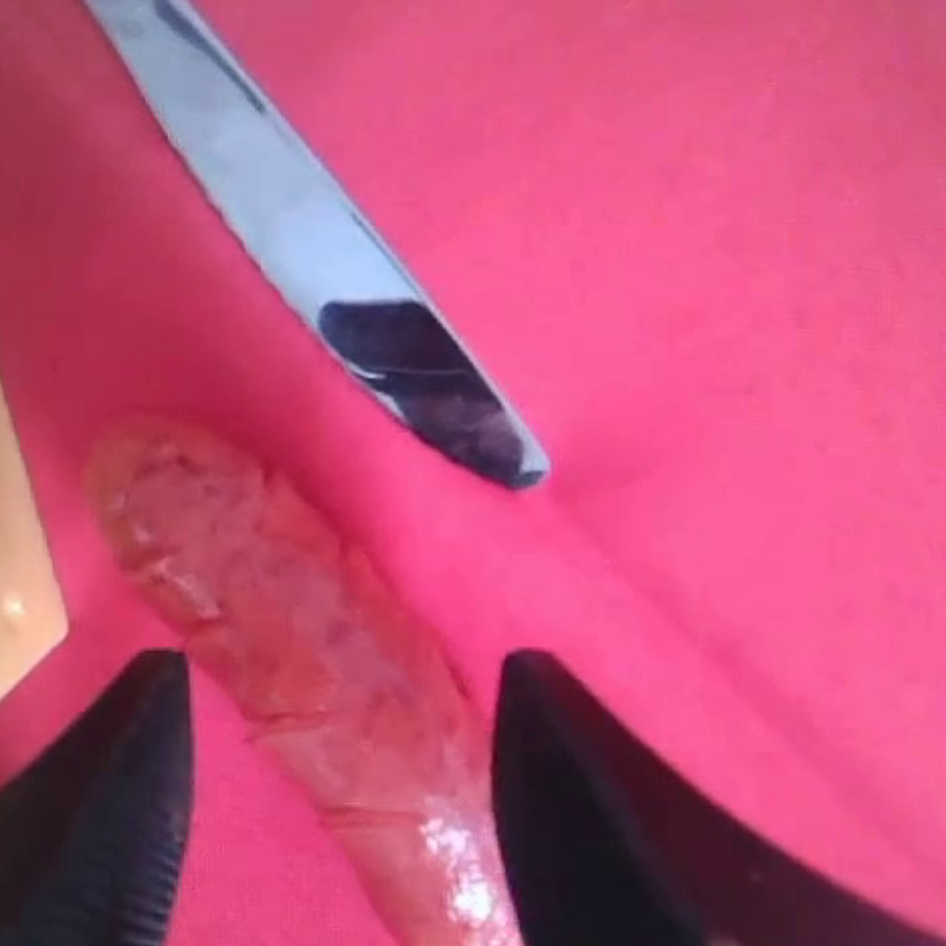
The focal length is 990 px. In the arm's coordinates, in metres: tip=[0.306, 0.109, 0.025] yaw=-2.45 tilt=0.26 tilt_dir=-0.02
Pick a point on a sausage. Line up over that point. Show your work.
Sausage: at (284, 607)
Spot straight below the gripper: (353, 667)
Gap right in the image: about -0.010 m
Gap up in the image: about 0.007 m
Image right, in the arm's axes = (cos(yaw), sin(yaw)) = (cos(-2.45), sin(-2.45)) = (-0.770, -0.638)
Image up, in the arm's axes = (-sin(yaw), cos(yaw)) = (0.638, -0.770)
Move = gap right * image right + gap up * image up = -0.010 * (-0.770, -0.638) + 0.007 * (0.638, -0.770) = (0.012, 0.001) m
Goal = tip + move = (0.306, 0.109) + (0.012, 0.001) = (0.318, 0.110) m
Length of the move = sqrt(0.012^2 + 0.001^2) = 0.012 m
Lined up to begin with (within 0.02 m)? 0.012 < 0.02, so yes
